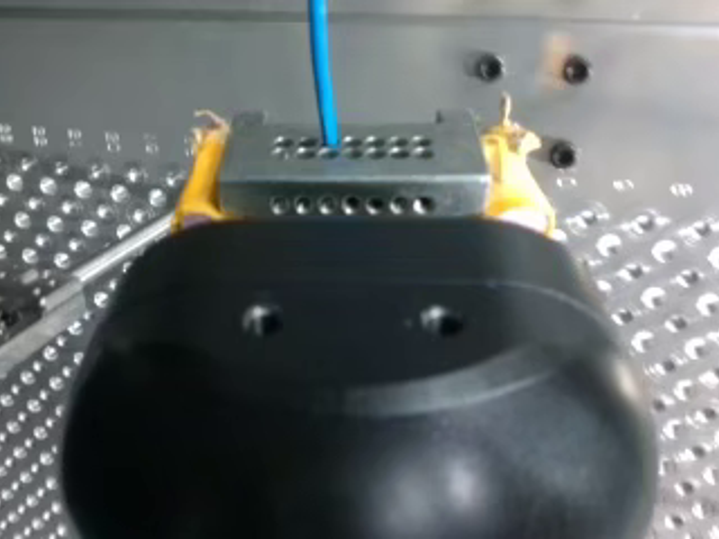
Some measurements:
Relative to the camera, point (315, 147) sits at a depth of 0.15 m.
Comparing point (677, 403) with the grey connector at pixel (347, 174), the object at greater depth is point (677, 403).
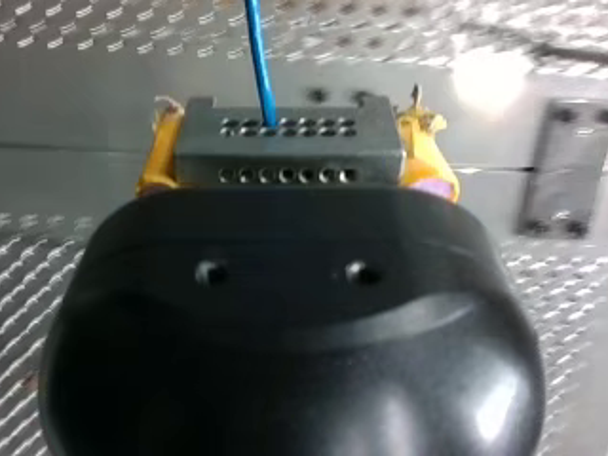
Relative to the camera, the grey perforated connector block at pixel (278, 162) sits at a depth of 0.12 m.
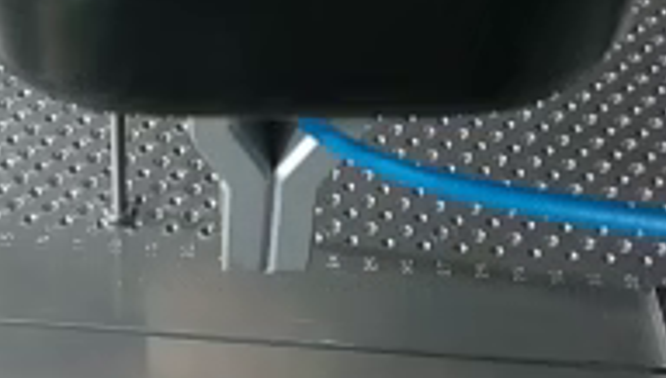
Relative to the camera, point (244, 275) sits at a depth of 0.57 m.
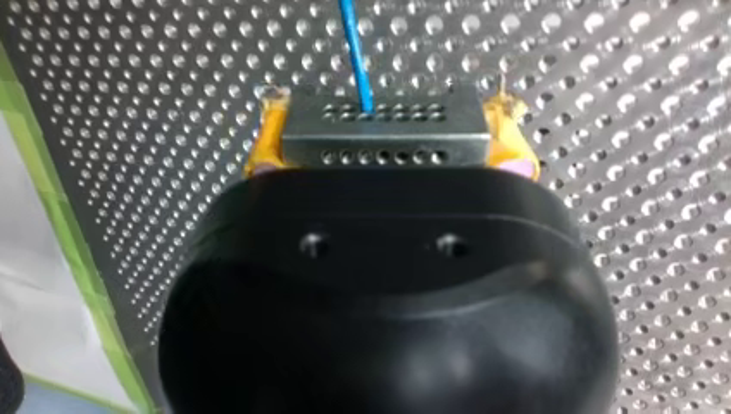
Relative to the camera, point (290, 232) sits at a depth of 0.08 m.
